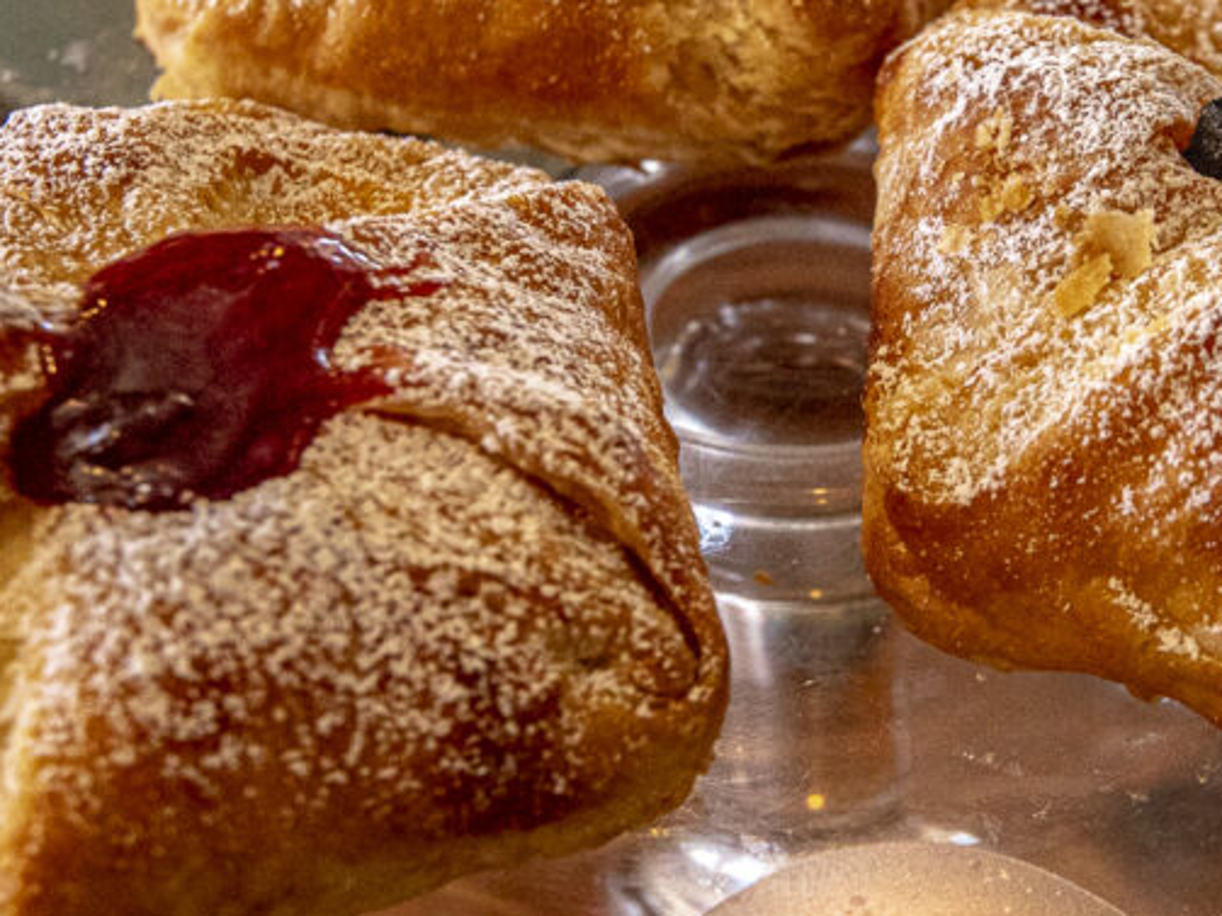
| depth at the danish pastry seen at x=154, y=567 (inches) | 12.3 |
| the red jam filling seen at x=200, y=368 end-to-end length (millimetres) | 42 |
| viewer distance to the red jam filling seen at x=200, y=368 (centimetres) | 32.9 |
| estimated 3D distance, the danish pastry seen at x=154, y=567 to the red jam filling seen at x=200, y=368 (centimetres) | 2.4 |
